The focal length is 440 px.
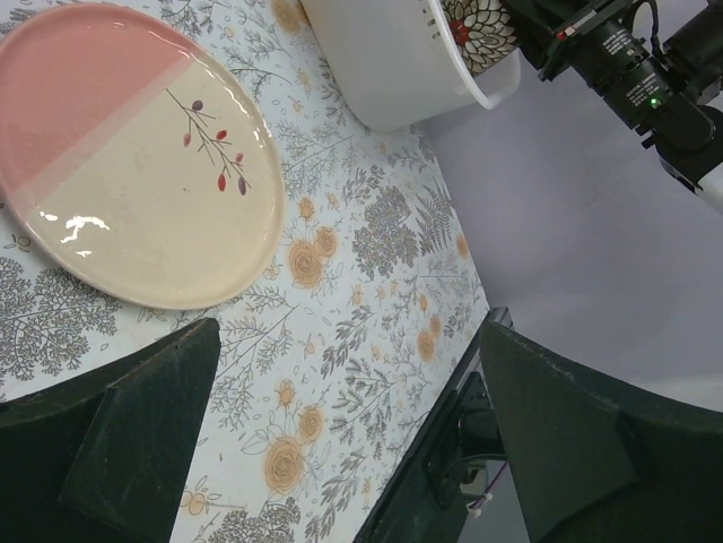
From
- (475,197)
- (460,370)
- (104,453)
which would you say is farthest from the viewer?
(475,197)

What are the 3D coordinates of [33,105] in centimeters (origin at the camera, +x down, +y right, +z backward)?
(-9.8, -18.4, -25.2)

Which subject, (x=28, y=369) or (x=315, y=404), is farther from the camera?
(x=315, y=404)

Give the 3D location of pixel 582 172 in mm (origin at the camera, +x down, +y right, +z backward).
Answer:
(-151, 336, -643)

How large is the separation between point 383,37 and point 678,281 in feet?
1.785

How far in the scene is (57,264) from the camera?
9.80 inches

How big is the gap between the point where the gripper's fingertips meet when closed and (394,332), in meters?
0.365

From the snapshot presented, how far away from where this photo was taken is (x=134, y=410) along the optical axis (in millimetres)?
92

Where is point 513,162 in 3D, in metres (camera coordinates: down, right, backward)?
(-0.175, 0.248, -0.682)

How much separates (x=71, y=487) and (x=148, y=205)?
25.7cm

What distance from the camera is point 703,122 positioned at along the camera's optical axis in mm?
399

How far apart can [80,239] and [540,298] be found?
69.2 centimetres

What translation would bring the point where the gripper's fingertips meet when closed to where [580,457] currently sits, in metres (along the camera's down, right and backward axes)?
(0.017, 0.045, 0.065)

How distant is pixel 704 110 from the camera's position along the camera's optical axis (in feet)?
1.341

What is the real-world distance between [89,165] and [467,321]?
536mm

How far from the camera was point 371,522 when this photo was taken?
41.3 cm

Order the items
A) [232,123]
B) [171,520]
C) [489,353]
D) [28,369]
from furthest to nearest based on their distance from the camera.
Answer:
[232,123] → [28,369] → [489,353] → [171,520]

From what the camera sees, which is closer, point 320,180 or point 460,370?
point 320,180

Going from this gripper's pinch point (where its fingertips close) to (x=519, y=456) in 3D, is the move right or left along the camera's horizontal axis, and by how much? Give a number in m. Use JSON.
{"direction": "right", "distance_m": 0.045}

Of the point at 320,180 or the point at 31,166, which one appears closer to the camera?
the point at 31,166

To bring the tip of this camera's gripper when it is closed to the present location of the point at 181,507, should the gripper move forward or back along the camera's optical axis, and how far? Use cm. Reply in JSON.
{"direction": "forward", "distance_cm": 12.8}

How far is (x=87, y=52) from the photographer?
0.911 feet

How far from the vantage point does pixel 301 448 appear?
14.35 inches

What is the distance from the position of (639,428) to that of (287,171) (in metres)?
0.385

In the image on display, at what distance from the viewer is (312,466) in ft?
1.213

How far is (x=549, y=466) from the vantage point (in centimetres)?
9.7

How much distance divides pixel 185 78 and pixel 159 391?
306mm
